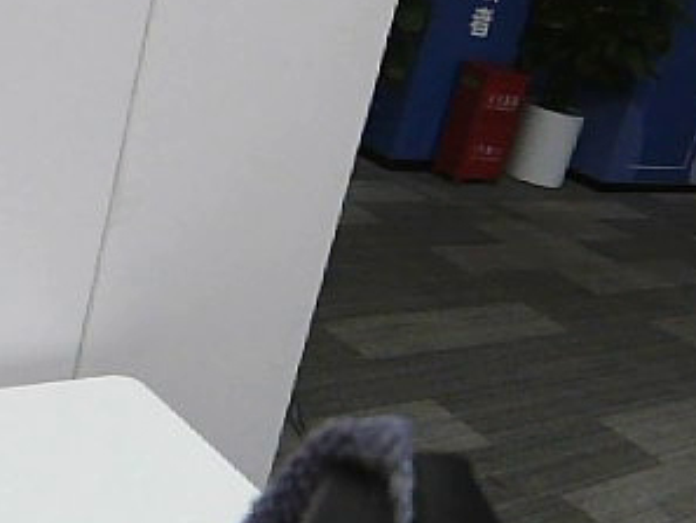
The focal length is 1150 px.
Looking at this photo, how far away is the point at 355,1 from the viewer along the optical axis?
151.2 cm

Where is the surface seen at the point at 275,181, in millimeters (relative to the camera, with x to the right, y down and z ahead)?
(-95, -105, 1517)

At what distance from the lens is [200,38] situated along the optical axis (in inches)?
52.90

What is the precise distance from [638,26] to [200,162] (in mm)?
4620

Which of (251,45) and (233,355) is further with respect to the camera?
(233,355)

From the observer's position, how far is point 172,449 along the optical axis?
1.240 meters

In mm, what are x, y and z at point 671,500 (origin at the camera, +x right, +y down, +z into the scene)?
(841, 621, 3002)

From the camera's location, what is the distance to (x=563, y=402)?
343.1cm

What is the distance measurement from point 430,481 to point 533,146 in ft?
19.641

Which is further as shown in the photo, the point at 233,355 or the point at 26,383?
the point at 233,355

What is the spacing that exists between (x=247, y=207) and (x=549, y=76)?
15.477 feet

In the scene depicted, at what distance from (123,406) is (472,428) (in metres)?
1.957

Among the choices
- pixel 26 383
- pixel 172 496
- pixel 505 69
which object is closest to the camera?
pixel 172 496

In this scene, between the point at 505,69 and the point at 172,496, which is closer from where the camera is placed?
the point at 172,496

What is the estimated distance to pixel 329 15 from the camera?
4.867 ft

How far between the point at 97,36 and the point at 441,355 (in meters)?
2.451

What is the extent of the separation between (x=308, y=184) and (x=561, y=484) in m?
1.653

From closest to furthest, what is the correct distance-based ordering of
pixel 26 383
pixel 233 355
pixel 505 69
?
pixel 26 383
pixel 233 355
pixel 505 69

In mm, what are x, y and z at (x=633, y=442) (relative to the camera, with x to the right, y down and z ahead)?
(816, 515, 3291)

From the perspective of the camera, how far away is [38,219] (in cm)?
127.4

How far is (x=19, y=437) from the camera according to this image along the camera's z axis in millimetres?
1186

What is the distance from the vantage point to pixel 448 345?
11.962 ft

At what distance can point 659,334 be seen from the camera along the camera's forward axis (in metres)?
4.200
